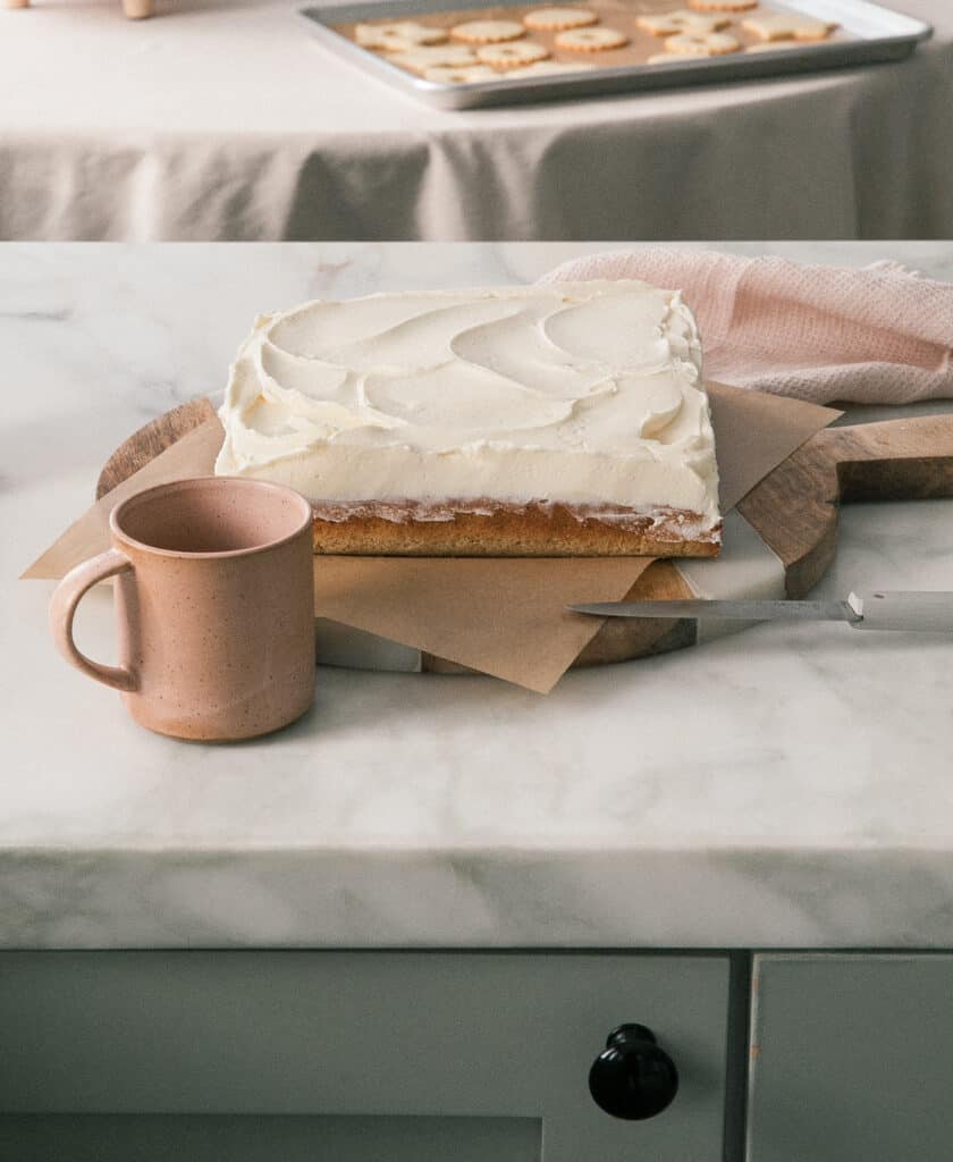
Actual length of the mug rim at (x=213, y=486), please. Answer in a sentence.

The length of the mug rim at (x=213, y=486) is about 8.4 centimeters.

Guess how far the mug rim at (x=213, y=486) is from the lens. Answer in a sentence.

The depth of the mug rim at (x=213, y=486) is 100.0 centimeters.

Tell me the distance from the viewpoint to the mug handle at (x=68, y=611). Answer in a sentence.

Looking through the camera, the mug handle at (x=68, y=611) is about 95.6 centimeters away.

